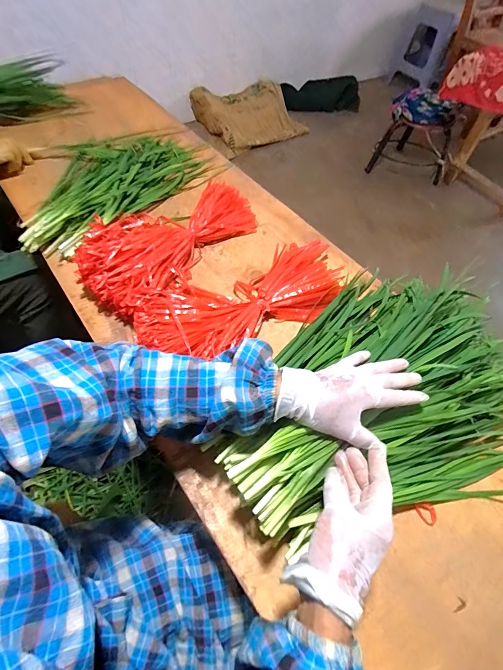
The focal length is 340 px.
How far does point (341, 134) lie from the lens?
1.860 m

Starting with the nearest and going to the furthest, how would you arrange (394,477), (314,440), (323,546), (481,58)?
(323,546)
(314,440)
(394,477)
(481,58)

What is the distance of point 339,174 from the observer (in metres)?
1.712

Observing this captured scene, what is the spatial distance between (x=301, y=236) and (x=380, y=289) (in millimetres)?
182

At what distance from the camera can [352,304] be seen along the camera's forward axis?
0.532 m

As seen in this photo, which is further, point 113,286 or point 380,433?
point 113,286

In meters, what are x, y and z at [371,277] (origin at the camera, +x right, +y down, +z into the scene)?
(0.213, -0.101, 0.597)

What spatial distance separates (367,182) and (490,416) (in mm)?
1603

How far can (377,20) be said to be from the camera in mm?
2018

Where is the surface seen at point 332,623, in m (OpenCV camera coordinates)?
(0.057, 0.204, 0.237)

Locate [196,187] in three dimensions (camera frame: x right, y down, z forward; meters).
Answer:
(-0.118, -0.319, 0.729)

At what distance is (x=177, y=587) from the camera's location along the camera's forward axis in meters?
0.425

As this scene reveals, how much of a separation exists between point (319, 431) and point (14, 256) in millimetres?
782

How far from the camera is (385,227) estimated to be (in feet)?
4.946

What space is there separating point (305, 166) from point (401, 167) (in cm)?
52.9

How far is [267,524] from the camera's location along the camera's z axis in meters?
0.312

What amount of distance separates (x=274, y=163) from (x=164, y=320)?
1.531 m

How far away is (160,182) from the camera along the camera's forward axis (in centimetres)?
71.5

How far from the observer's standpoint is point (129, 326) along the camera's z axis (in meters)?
0.525

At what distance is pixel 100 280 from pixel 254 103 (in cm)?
198.1

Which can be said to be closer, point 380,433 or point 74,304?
point 380,433

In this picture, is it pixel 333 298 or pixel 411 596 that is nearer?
pixel 411 596

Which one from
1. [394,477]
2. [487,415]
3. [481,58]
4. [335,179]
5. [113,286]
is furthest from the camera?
[335,179]
